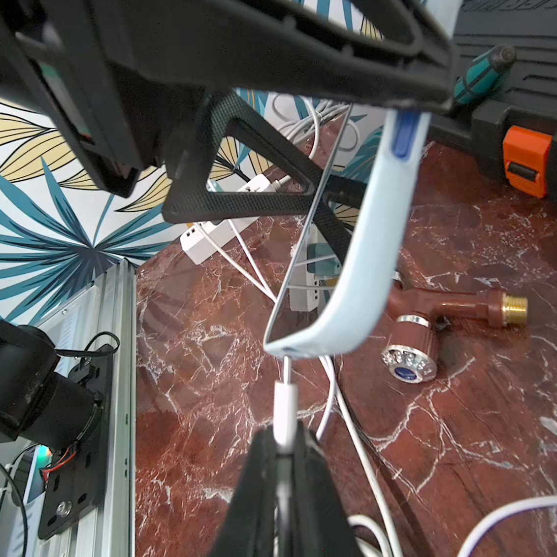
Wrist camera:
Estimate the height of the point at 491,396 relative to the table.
0.0 centimetres
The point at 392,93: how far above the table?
21.9 centimetres
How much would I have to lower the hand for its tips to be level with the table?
16.5 centimetres
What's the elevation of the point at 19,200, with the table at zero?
17.6 centimetres
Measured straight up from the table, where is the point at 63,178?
16.4 centimetres
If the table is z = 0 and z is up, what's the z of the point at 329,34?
23.7 centimetres
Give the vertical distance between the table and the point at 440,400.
0.0 centimetres
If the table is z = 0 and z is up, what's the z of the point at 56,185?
16.2 centimetres
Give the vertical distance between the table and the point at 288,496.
17.6 centimetres
